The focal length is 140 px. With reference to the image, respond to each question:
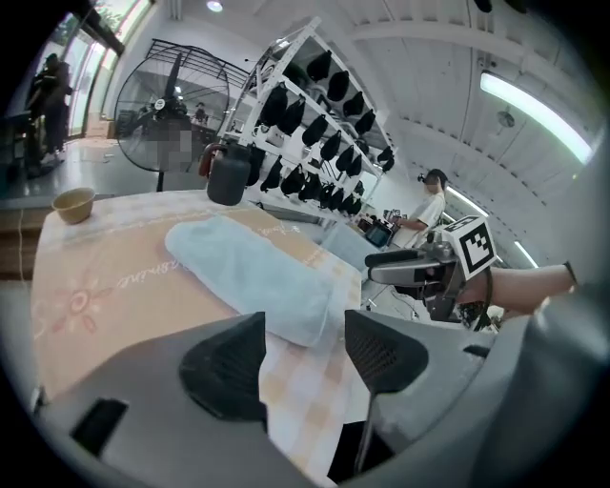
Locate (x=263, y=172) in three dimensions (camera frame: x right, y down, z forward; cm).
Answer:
(-30.6, -47.8, 93.2)

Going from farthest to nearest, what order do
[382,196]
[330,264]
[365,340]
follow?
[382,196] → [330,264] → [365,340]

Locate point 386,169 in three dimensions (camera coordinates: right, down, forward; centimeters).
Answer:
(119.3, -108.2, 187.5)

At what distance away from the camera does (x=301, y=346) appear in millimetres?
197

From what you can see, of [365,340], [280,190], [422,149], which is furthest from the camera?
[422,149]

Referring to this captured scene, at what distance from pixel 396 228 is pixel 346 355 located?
1.449 meters

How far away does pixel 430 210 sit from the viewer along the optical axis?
102.4cm

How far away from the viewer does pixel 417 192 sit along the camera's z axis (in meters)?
4.233

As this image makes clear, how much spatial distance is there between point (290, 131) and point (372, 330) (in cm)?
110.0

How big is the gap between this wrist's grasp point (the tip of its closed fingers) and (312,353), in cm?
15.1

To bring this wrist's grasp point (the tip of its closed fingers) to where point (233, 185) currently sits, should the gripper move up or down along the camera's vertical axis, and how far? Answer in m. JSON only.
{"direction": "up", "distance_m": 0.248}

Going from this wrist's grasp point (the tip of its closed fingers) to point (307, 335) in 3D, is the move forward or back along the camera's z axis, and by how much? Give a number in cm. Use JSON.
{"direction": "forward", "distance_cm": 9.3}

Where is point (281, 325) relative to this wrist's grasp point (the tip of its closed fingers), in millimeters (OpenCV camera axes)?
(-48, 79, 93)

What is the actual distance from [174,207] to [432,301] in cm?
62.8

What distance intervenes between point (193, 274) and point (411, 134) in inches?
155.92

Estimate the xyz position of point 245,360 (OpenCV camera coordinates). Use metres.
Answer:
(-0.035, 0.068, 0.063)

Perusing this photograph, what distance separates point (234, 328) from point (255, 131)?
1.051 m

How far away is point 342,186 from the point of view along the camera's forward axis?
5.116ft

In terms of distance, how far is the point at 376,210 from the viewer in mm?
5258

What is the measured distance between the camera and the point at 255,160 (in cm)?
77.3

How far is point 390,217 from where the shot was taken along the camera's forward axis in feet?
4.396

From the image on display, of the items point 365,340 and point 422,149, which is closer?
point 365,340

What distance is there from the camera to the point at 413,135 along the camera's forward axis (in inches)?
88.60

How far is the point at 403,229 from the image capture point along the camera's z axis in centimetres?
123.3

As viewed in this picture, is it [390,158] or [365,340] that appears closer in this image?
[365,340]

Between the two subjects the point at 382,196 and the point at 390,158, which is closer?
the point at 390,158

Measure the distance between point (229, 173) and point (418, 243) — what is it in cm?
147.2
